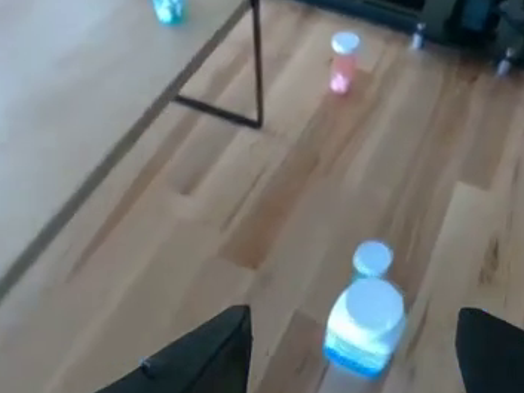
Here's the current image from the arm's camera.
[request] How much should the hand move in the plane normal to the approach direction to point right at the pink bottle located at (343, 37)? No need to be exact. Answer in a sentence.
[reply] The gripper should go 0.01 m to the right and 0.09 m up.
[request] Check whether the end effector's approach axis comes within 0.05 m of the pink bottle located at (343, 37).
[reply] no
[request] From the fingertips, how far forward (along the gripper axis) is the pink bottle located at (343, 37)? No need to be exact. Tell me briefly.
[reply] Approx. 0.43 m.
